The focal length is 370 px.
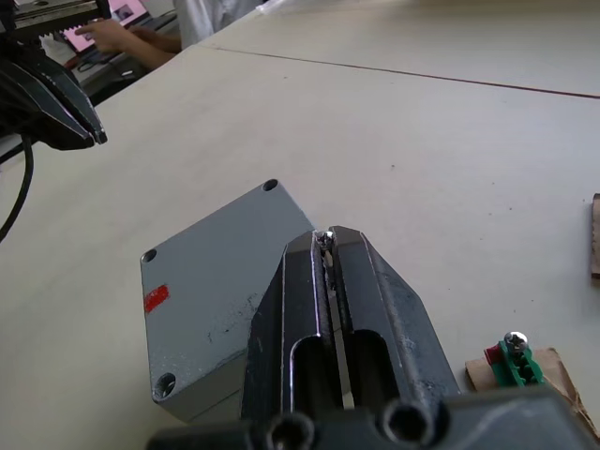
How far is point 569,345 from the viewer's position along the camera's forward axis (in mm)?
128

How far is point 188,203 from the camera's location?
0.285m

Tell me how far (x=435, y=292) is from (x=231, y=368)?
0.306ft

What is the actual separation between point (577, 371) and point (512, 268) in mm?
46

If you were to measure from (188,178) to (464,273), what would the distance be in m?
0.234

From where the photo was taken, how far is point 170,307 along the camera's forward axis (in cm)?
13.1

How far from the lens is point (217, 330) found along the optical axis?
0.116 metres

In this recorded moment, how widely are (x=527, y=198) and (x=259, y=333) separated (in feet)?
0.548

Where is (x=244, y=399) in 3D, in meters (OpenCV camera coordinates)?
(-0.010, 0.031, 0.063)

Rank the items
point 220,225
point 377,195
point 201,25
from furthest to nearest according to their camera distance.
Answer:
1. point 201,25
2. point 377,195
3. point 220,225

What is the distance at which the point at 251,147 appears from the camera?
1.005ft

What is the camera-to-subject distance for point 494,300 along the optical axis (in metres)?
0.148

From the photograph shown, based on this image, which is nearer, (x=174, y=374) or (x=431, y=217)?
(x=174, y=374)

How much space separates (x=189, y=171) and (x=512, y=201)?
249 millimetres

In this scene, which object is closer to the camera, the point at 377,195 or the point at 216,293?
the point at 216,293

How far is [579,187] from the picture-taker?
176mm

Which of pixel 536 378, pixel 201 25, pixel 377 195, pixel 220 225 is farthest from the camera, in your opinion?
pixel 201 25

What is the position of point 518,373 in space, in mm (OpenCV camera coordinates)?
(70, 48, 116)

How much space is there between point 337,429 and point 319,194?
0.184 m

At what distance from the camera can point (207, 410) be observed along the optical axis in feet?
0.383

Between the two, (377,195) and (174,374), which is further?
(377,195)

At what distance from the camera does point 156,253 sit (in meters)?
0.161

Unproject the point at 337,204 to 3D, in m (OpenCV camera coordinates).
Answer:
(0.022, -0.011, 0.217)
